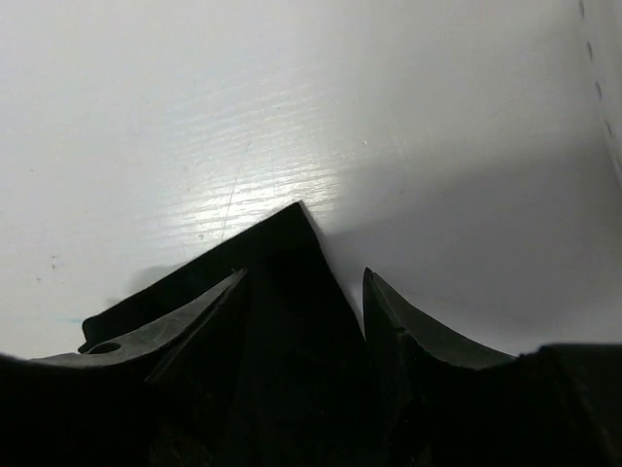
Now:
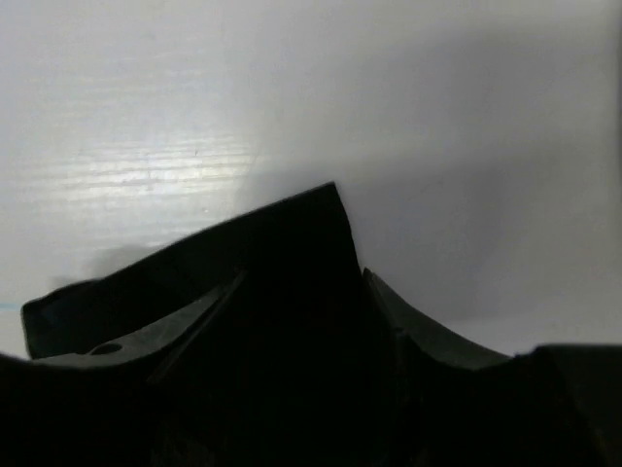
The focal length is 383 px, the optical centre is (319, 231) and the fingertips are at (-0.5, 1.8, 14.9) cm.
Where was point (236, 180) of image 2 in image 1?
[221, 208]
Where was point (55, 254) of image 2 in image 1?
[105, 278]
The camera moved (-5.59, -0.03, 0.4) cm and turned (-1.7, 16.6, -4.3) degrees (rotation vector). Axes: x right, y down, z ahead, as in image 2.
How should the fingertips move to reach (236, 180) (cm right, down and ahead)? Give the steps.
Match in image 1: (221, 208)
Lens distortion: small
Without the rotation = (221, 208) rotated by (1.7, -16.6, 4.3) degrees = (92, 180)
Shift in x = 92 - 236 = -144 px
Pixels from centre = 92 - 319 = -227 px
Depth = (focal length * move right - pixels from centre * move ahead) / shift = (383 * (-5.59) - (-227) * 0.4) / (-144) = (-2140.97 - (-90.8)) / (-144) = -2050.17 / (-144) = 14.2 cm
Right of the camera = (x - centre x) * depth / focal length = (236 - 319) * 14.2 / 383 = -3.1 cm
Down from the camera = (y - centre y) * depth / focal length = (180 - 231) * 14.2 / 383 = -1.9 cm
Offset = (right, down, depth) - fingertips = (-3.1, -1.9, 14.2) - (-0.5, 1.8, 14.9) = (-2.6, -3.7, -0.7) cm
Would the fingertips close on that exact spot? no
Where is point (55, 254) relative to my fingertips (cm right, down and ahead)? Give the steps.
Match in image 1: (105, 278)
Lens distortion: small
Without the rotation = (105, 278) rotated by (1.7, -16.6, 4.3) degrees = (-77, 252)
Shift in x = -77 - 55 = -132 px
Pixels from centre = -77 - 319 = -396 px
Depth = (focal length * move right - pixels from centre * move ahead) / shift = (383 * (-5.59) - (-396) * 0.4) / (-132) = (-2140.97 - (-158.4)) / (-132) = -1982.57 / (-132) = 15.0 cm
Right of the camera = (x - centre x) * depth / focal length = (55 - 319) * 15.0 / 383 = -10.3 cm
Down from the camera = (y - centre y) * depth / focal length = (254 - 231) * 15.0 / 383 = 0.9 cm
Offset = (right, down, depth) - fingertips = (-10.3, 0.9, 15.0) - (-0.5, 1.8, 14.9) = (-9.8, -0.9, 0.1) cm
Would the fingertips close on that exact spot? no
